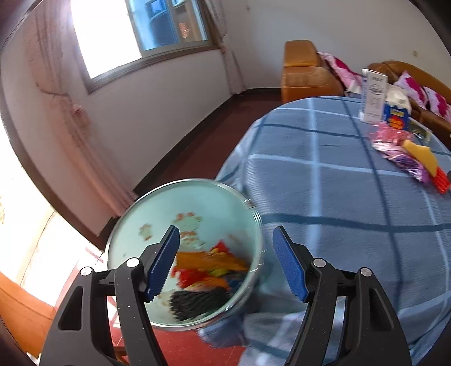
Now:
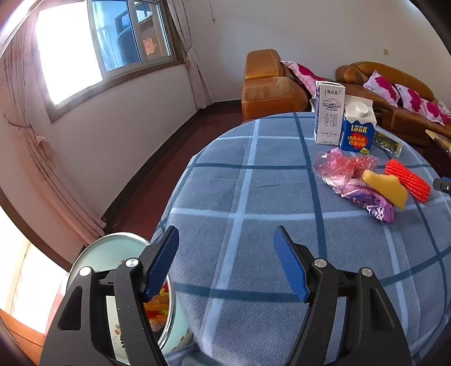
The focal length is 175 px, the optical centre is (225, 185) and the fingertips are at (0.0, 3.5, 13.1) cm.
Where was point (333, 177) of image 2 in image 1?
[381, 143]
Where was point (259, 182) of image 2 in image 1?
[324, 142]
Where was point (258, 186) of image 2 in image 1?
[324, 145]
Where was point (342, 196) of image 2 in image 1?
[389, 159]
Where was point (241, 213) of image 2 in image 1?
[316, 161]
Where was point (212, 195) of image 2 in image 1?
[288, 146]
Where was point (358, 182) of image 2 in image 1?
[401, 149]
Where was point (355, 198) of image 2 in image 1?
[399, 161]
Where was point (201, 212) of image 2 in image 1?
[283, 158]
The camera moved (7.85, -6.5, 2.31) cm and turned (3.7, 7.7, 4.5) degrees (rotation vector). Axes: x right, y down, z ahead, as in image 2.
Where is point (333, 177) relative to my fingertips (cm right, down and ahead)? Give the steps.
Match in image 1: (381, 143)
Lens distortion: too large to triangulate
Depth ≈ 20.8 cm
Right of the camera ≈ 15.0 cm
Down from the camera ≈ -1.1 cm
Offset = (right, down, depth) - fingertips = (15.0, -1.1, 20.8) - (0.0, 3.5, 13.1) = (15.0, -4.6, 7.7) cm
If I closed now, would that point be between the fingertips? no
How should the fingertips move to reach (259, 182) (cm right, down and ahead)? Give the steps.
Match in image 1: (324, 142)
Lens distortion: too large to triangulate
Depth ≈ 26.6 cm
Right of the camera = (x - centre x) × depth / focal length = (259 - 225) × 26.6 / 175 = 5.2 cm
Down from the camera = (y - centre y) × depth / focal length = (182 - 185) × 26.6 / 175 = -0.5 cm
Offset = (right, down, depth) - fingertips = (5.2, -0.5, 26.6) - (0.0, 3.5, 13.1) = (5.2, -4.0, 13.5) cm
If I closed now, would that point be between the fingertips? no
